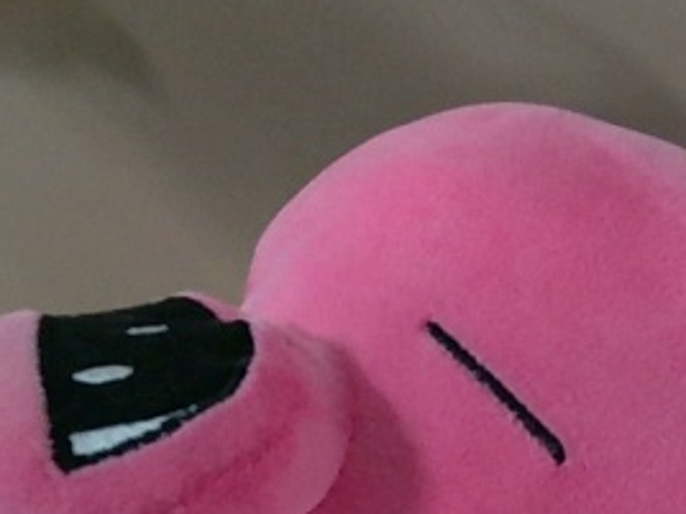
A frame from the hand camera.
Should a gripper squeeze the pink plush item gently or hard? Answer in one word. Gently
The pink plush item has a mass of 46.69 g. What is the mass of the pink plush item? 46.69 g
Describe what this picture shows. A close-up of soft pink plush material with a black patch bearing white marks and a separate slanted black line, against a plain grey-brown background.
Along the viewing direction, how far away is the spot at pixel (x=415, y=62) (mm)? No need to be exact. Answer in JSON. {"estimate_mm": 439}
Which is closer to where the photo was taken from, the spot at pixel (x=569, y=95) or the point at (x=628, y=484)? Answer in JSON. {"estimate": "point at (x=628, y=484)"}
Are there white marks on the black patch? Yes, the black patch has white marks on it.
